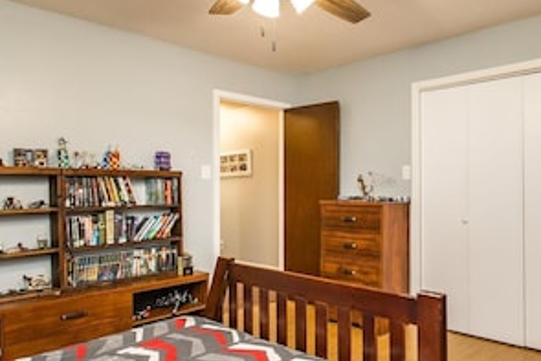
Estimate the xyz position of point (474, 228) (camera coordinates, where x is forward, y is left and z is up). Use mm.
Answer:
(3075, -1627, -381)

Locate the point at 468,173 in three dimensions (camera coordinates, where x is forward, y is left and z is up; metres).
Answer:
(3.11, -1.60, 0.06)

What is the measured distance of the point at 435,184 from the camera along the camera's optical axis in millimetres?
3365

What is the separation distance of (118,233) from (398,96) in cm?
248

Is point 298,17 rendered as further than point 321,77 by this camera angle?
No

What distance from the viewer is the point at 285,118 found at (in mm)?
4790

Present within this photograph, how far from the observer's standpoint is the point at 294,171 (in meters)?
4.66

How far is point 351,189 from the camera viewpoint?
419 centimetres

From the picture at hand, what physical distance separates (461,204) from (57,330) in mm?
2841

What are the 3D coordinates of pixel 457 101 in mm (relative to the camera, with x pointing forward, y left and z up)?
(3202, -1544, 654)

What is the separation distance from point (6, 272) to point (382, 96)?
3.03 meters

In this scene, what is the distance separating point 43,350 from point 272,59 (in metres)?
2.83

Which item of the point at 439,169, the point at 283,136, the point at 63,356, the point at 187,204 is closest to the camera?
the point at 63,356

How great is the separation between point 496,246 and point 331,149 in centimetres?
188

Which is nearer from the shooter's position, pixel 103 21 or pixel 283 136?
pixel 103 21

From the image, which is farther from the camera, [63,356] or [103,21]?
[103,21]

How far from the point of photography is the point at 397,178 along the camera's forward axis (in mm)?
3721

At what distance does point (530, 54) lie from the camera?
269cm

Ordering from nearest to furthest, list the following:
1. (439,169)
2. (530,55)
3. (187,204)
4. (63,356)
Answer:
(63,356)
(530,55)
(439,169)
(187,204)

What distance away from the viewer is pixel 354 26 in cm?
318

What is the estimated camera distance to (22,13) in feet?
11.3

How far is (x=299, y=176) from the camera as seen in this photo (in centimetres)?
459

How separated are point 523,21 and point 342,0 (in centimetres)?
170
